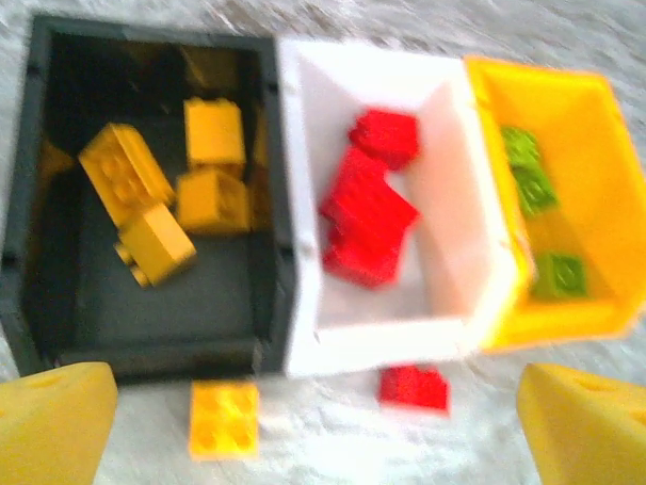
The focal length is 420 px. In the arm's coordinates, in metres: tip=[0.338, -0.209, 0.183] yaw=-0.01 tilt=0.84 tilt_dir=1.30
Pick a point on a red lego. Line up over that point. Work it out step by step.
Red lego: at (407, 386)
Spot straight below the gripper: (246, 386)
Error right in the image ≈ 0.093 m
Error up in the image ≈ 0.000 m
Image right, in the arm's axes = (cos(yaw), sin(yaw)) = (cos(-0.01), sin(-0.01)) = (1.000, -0.010)
Image up, in the arm's axes = (-sin(yaw), cos(yaw)) = (0.010, 1.000)
Move = error right · image right + error up · image up = 0.093 · (1.000, -0.010) + 0.000 · (0.010, 1.000) = (0.093, -0.001) m
Target = tip + move = (0.338, -0.209) + (0.093, -0.001) = (0.431, -0.210) m
Length of the move = √(0.093² + (-0.001)²) = 0.093 m
Lined up before moving (within 0.02 m)? 0.093 ≥ 0.02, so no
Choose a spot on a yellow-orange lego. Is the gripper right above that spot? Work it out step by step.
Yellow-orange lego: at (124, 171)
Spot straight below the gripper: (246, 386)
Error right in the image ≈ -0.075 m
Error up in the image ≈ 0.113 m
Image right, in the arm's axes = (cos(yaw), sin(yaw)) = (cos(-0.01), sin(-0.01)) = (1.000, -0.010)
Image up, in the arm's axes = (-sin(yaw), cos(yaw)) = (0.010, 1.000)
Move = error right · image right + error up · image up = -0.075 · (1.000, -0.010) + 0.113 · (0.010, 1.000) = (-0.074, 0.114) m
Target = tip + move = (0.338, -0.209) + (-0.074, 0.114) = (0.264, -0.095) m
Length of the move = √((-0.074)² + 0.114²) = 0.136 m
Lined up (within 0.02 m)? 0.136 ≥ 0.02, so no
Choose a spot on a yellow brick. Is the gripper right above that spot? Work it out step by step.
Yellow brick: at (154, 245)
Spot straight below the gripper: (246, 386)
Error right in the image ≈ -0.054 m
Error up in the image ≈ 0.071 m
Image right, in the arm's axes = (cos(yaw), sin(yaw)) = (cos(-0.01), sin(-0.01)) = (1.000, -0.010)
Image up, in the arm's axes = (-sin(yaw), cos(yaw)) = (0.010, 1.000)
Move = error right · image right + error up · image up = -0.054 · (1.000, -0.010) + 0.071 · (0.010, 1.000) = (-0.053, 0.072) m
Target = tip + move = (0.338, -0.209) + (-0.053, 0.072) = (0.285, -0.137) m
Length of the move = √((-0.053)² + 0.072²) = 0.089 m
Lined up (within 0.02 m)? 0.089 ≥ 0.02, so no
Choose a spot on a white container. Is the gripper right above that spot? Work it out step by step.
White container: at (462, 311)
Spot straight below the gripper: (246, 386)
Error right in the image ≈ 0.129 m
Error up in the image ≈ 0.042 m
Image right, in the arm's axes = (cos(yaw), sin(yaw)) = (cos(-0.01), sin(-0.01)) = (1.000, -0.010)
Image up, in the arm's axes = (-sin(yaw), cos(yaw)) = (0.010, 1.000)
Move = error right · image right + error up · image up = 0.129 · (1.000, -0.010) + 0.042 · (0.010, 1.000) = (0.129, 0.041) m
Target = tip + move = (0.338, -0.209) + (0.129, 0.041) = (0.467, -0.168) m
Length of the move = √(0.129² + 0.041²) = 0.135 m
Lined up (within 0.02 m)? 0.135 ≥ 0.02, so no
